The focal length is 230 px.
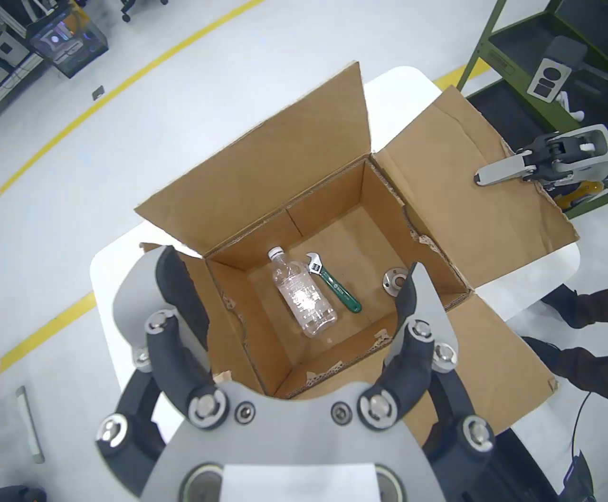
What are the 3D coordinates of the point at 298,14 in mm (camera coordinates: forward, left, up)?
(1476, -11, 1672)

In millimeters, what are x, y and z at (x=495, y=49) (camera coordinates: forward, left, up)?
(667, -666, 683)

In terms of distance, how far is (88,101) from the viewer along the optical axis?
5.424 ft

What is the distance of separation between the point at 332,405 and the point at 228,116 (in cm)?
164.3

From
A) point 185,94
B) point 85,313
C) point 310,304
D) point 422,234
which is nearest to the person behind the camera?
point 422,234

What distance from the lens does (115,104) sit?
1.582 m

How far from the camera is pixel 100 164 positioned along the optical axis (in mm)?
1479

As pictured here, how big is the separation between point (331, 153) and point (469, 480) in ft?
1.078

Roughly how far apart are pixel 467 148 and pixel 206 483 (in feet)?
1.193

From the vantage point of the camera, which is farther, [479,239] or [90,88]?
[90,88]

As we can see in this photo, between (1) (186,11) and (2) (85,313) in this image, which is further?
(1) (186,11)

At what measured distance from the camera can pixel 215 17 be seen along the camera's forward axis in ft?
5.274

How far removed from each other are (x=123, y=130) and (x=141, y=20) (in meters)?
1.239

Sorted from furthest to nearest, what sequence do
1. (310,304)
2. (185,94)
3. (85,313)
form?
(185,94), (85,313), (310,304)

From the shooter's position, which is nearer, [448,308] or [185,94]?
[448,308]

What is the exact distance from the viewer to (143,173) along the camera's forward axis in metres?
1.394

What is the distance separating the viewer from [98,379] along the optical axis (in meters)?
1.146

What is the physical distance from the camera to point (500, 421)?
0.689 feet

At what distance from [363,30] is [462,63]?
0.641 meters

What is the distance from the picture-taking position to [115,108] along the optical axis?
5.153 ft

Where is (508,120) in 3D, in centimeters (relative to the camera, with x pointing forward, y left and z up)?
(95.5, -97.4, 60.7)

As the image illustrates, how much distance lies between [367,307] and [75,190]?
2.032 meters

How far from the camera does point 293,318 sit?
0.466 meters
